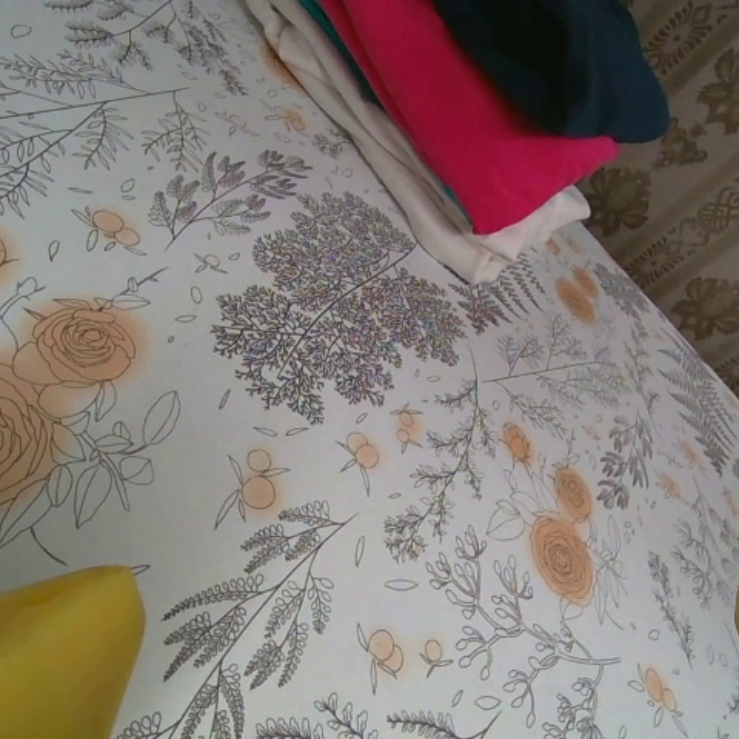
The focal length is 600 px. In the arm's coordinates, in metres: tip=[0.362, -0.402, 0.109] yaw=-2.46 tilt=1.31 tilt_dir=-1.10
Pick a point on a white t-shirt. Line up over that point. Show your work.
White t-shirt: at (408, 185)
Where the gripper would land: (217, 719)
Gap right in the image: about 0.034 m
Gap up in the image: about 0.267 m
Image right, in the arm's axes = (cos(yaw), sin(yaw)) = (cos(-2.46), sin(-2.46)) = (-0.777, -0.630)
Image up, in the arm's axes = (-sin(yaw), cos(yaw)) = (0.630, -0.777)
Move = gap right * image right + gap up * image up = 0.034 * (-0.777, -0.630) + 0.267 * (0.630, -0.777) = (0.142, -0.229) m
New position = tip + move = (0.362, -0.402) + (0.142, -0.229) = (0.504, -0.631) m
Length of the move = sqrt(0.142^2 + (-0.229)^2) = 0.269 m
Lined up before the move (within 0.02 m)? 0.269 >= 0.02, so no
